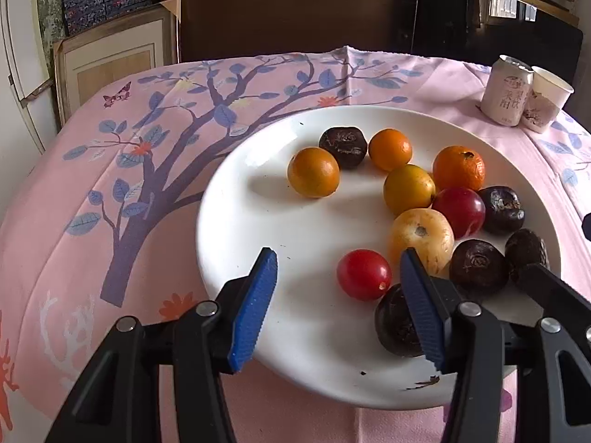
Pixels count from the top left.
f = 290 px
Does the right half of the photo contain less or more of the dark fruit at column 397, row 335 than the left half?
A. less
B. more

B. more

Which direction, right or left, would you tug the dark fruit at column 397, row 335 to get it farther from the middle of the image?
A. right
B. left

A. right

